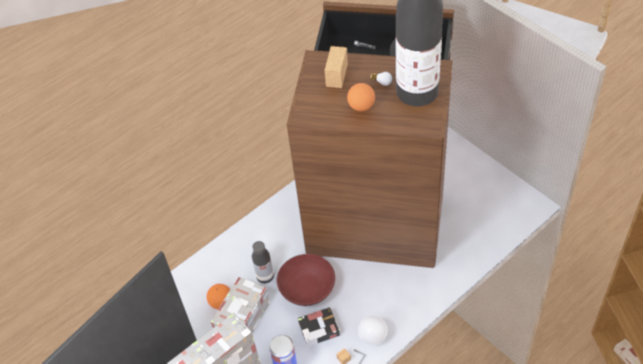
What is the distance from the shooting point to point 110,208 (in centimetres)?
346.3

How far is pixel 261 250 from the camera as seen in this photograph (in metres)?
2.034

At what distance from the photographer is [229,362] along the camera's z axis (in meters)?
1.735

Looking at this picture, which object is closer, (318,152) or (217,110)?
(318,152)

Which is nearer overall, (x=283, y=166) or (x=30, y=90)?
(x=283, y=166)

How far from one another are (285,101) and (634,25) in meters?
1.598

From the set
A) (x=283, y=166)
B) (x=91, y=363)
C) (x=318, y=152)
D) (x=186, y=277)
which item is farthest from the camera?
(x=283, y=166)

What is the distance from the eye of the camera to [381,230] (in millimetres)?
2039

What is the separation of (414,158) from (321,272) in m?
0.458

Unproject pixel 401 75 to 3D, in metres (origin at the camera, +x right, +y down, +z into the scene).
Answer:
(0.161, -0.214, 1.758)

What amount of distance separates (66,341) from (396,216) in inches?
30.83

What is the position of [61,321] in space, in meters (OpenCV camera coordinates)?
(-0.940, 0.506, 3.161)

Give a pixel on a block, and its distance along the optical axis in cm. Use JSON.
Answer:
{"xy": [343, 356], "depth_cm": 197.4}

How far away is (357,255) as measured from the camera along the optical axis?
7.020 ft

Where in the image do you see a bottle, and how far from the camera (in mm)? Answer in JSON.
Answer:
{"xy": [262, 263], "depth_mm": 2062}

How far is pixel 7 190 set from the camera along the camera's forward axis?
3556mm

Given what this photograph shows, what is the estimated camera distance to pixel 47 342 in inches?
122.58

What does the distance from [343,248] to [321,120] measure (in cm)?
43.9

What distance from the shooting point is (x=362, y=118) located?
1794 mm
